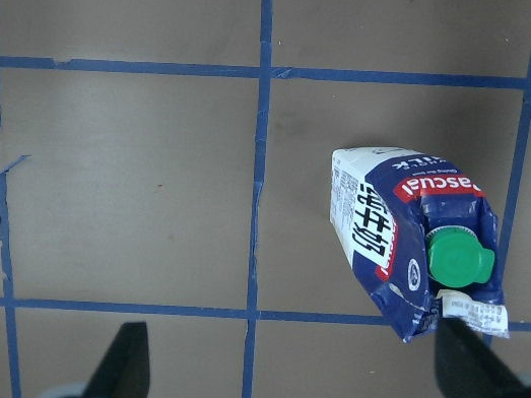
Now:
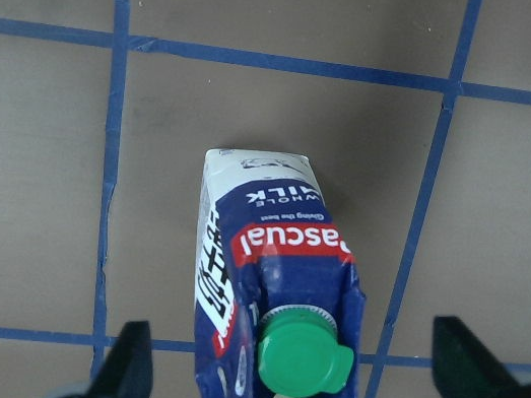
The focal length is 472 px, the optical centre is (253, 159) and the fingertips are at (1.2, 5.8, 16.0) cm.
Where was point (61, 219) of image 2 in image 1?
[222, 214]
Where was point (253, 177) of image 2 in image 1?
[390, 156]
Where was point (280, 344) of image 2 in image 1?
[443, 249]
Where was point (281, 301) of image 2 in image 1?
[438, 224]
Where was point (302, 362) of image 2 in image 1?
[459, 261]
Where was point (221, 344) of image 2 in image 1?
[385, 273]
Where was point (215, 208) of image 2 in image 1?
[365, 180]
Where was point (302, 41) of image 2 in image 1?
[404, 59]
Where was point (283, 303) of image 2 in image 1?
[439, 225]
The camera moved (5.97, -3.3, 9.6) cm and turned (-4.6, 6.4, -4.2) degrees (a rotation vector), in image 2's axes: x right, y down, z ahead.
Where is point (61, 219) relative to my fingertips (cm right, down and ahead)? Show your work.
In image 1: (222, 214)
Lens distortion: small
Without the rotation = (222, 214) rotated by (4.6, -6.4, 4.2) degrees = (166, 172)
Parallax in x = 166 − 61 = 105 px
Pixels from centre = 166 − 253 = -87 px
Depth = (focal length × move right − pixels from centre × move ahead) ÷ parallax = (472 × 5.97 − (-87) × 9.6) ÷ 105 = (2817.84 − (-835.2)) ÷ 105 = 3653.04 ÷ 105 = 34.8 cm
Right of the camera = (x − centre x) × depth ÷ focal length = (61 − 253) × 34.8 ÷ 472 = -14.2 cm
Down from the camera = (y − centre y) × depth ÷ focal length = (219 − 159) × 34.8 ÷ 472 = 4.4 cm
From the fingertips = (right, down, depth) − fingertips = (-14.2, 4.4, 34.8) − (1.2, 5.8, 16.0) = (-15.4, -1.4, 18.8) cm
Between the fingers? no
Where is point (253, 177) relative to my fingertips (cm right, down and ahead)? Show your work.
In image 1: (390, 156)
Lens distortion: small
Without the rotation = (390, 156) rotated by (4.6, -6.4, 4.2) degrees = (336, 126)
Parallax in x = 336 − 253 = 83 px
Pixels from centre = 336 − 253 = 83 px
Depth = (focal length × move right − pixels from centre × move ahead) ÷ parallax = (472 × 5.97 − 83 × 9.6) ÷ 83 = (2817.84 − 796.8) ÷ 83 = 2021.04 ÷ 83 = 24.3 cm
Right of the camera = (x − centre x) × depth ÷ focal length = (253 − 253) × 24.3 ÷ 472 = 0.0 cm
Down from the camera = (y − centre y) × depth ÷ focal length = (177 − 159) × 24.3 ÷ 472 = 0.9 cm
From the fingertips = (right, down, depth) − fingertips = (0.0, 0.9, 24.3) − (1.2, 5.8, 16.0) = (-1.2, -4.9, 8.3) cm
Between the fingers? no
